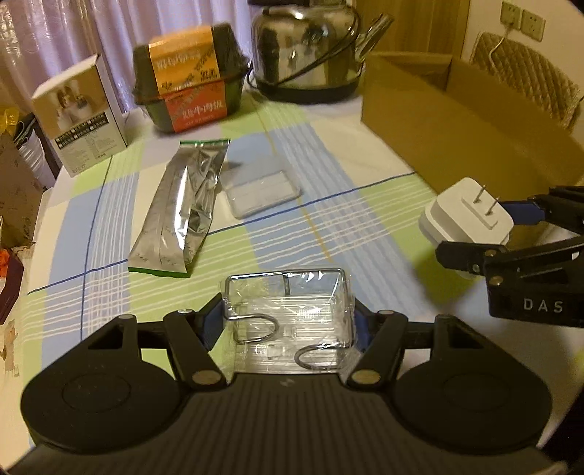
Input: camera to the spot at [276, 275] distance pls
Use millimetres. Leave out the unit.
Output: 147
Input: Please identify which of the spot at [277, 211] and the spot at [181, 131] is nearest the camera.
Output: spot at [277, 211]
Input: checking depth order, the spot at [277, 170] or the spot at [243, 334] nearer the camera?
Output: spot at [243, 334]
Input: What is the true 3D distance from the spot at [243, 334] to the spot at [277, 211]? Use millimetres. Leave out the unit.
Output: 198
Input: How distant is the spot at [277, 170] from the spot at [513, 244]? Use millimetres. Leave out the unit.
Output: 307
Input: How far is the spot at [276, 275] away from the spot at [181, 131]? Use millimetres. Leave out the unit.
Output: 408
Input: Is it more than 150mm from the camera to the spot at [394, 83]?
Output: Yes
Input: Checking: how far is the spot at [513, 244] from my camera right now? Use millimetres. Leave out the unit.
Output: 213
